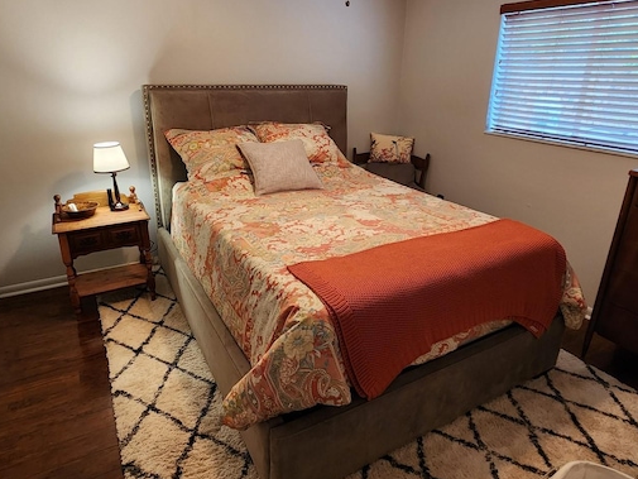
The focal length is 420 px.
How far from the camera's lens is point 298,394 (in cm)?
138

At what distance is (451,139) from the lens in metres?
3.62

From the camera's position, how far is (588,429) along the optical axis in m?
1.93

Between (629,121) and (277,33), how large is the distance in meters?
2.46

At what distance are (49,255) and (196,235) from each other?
1.37 meters

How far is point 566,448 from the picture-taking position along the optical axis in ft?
6.01

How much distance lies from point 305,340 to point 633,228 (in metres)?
1.79

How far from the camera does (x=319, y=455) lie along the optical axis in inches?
59.2

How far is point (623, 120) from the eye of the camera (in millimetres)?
2512

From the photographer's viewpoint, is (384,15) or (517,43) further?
(384,15)

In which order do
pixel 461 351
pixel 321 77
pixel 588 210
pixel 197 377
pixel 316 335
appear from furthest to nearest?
1. pixel 321 77
2. pixel 588 210
3. pixel 197 377
4. pixel 461 351
5. pixel 316 335

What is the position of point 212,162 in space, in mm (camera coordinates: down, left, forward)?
(-505, 696, 2714)

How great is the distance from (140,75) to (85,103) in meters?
0.42

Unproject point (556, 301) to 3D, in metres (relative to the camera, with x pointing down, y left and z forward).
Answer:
(0.28, -1.10, 2.00)

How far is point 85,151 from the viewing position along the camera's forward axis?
2.85 meters

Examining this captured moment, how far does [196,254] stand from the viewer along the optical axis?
2308 mm

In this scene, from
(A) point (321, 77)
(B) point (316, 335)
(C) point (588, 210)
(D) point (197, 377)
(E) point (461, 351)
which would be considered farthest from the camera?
(A) point (321, 77)

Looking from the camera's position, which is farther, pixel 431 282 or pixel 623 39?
pixel 623 39

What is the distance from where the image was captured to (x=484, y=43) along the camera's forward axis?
3.18 m

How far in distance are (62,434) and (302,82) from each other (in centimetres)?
288

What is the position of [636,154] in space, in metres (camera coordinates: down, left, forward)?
(-0.49, -1.83, 2.45)

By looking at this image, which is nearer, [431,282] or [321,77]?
[431,282]

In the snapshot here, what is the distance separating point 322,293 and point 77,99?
92.3 inches
